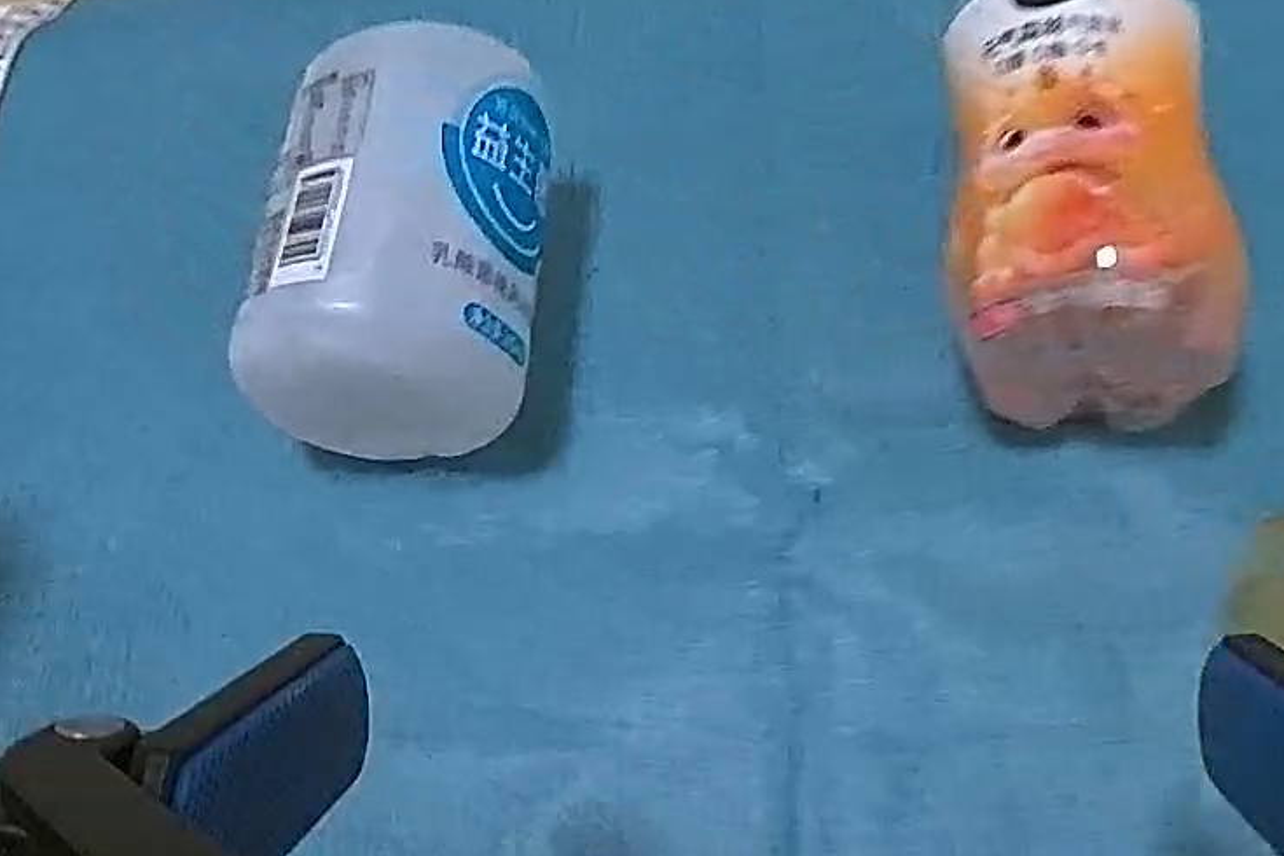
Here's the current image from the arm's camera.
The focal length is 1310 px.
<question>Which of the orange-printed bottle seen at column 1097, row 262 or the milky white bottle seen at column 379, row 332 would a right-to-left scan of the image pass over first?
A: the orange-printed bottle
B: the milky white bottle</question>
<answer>A</answer>
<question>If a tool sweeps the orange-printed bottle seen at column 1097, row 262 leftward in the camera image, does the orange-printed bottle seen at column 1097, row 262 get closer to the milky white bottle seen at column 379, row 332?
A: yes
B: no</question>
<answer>A</answer>
